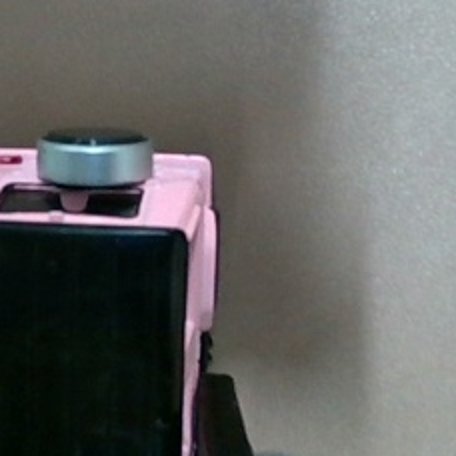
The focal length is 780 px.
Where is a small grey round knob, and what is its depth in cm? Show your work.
Position in the image: (75, 155)
Opposite edges: (39, 158), (151, 158)
Apparent size = 151 - 39 = 112 px
Physical size: about 1.9 cm
Distance from the camera = focal length * physical size / apparent size = 780 * 1.9 / 112 = 13.2 cm
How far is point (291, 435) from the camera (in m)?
0.172
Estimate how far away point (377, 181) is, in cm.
16.3
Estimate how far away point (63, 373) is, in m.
0.120
